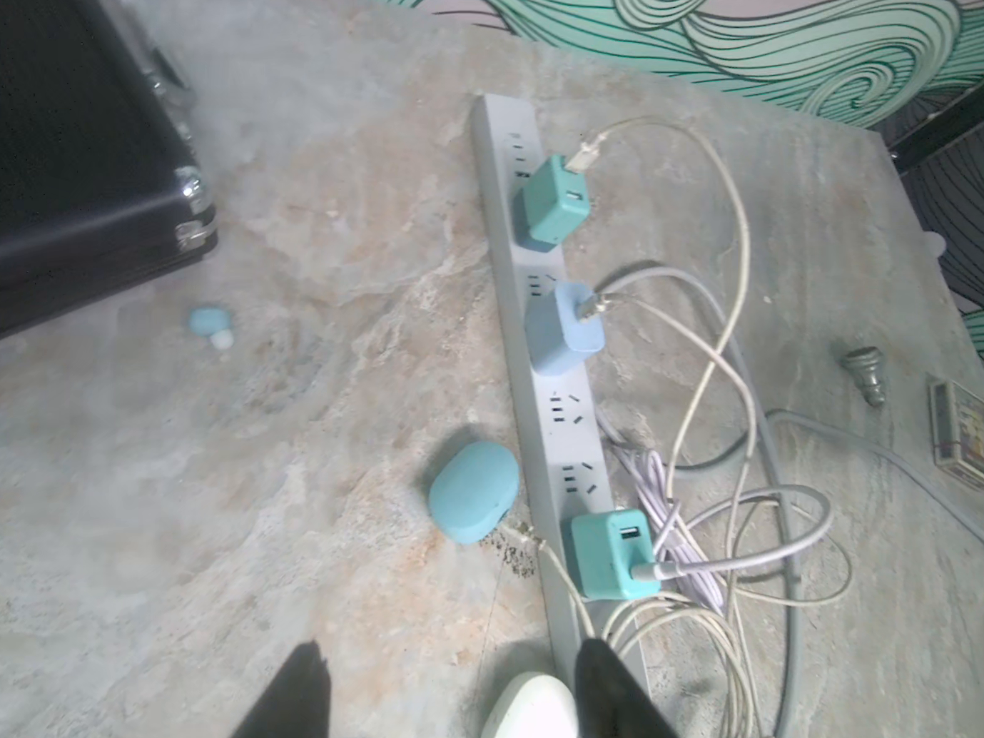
What does the light blue charger seen at column 562, row 327 measure across?
A: 0.088 m
B: 0.165 m
C: 0.025 m
D: 0.047 m
Answer:
D
Which object lies further away from the lens, the light blue charger seen at column 562, row 327 or the small printed box?
A: the light blue charger
B: the small printed box
Answer:
B
Estimate the camera's range to the teal charger seen at column 551, row 203.
A: 0.155 m
B: 0.306 m
Answer:
B
